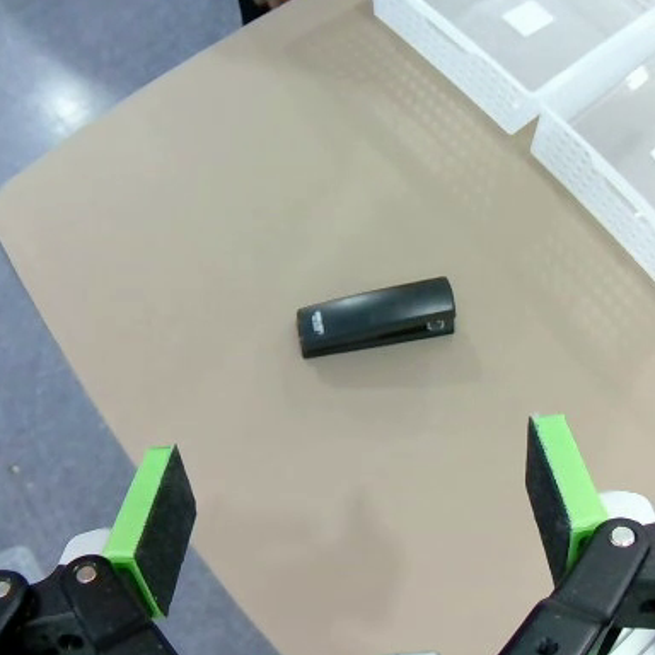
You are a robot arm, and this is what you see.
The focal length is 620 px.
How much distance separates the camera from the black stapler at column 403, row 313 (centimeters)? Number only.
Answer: 43.3
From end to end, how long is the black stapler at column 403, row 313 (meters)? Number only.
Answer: 0.113
